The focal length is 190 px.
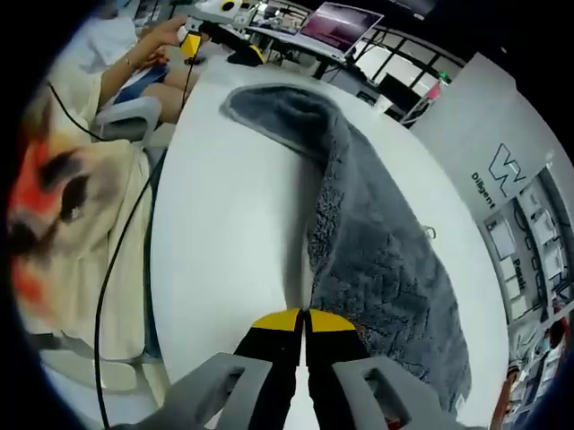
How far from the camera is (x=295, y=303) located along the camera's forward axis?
128 mm

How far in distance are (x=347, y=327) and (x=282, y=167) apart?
0.170 m

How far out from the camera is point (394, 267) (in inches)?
5.75

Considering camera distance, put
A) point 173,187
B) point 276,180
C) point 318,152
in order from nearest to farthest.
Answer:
1. point 173,187
2. point 276,180
3. point 318,152

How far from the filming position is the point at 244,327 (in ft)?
0.346

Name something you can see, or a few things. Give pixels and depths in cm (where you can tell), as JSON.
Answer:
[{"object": "seated person", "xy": [63, 197]}, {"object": "worktop", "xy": [229, 224], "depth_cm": 14.0}, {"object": "towel", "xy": [377, 242], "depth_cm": 16.5}]

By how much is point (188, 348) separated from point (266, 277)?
75mm

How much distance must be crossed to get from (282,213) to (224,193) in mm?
53

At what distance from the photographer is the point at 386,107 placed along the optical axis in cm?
69.0

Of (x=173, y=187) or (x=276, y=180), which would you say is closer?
(x=173, y=187)

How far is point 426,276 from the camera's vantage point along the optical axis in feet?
0.658

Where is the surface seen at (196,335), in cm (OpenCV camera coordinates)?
(-6.1, 6.9, 8.9)

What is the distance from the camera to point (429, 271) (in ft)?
0.680

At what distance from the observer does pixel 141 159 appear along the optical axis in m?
0.236

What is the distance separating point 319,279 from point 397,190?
0.785ft

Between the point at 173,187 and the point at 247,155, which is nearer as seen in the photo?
the point at 173,187

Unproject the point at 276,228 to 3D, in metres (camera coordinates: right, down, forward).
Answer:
(-0.017, 0.005, 0.157)

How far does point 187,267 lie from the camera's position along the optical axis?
0.110 m
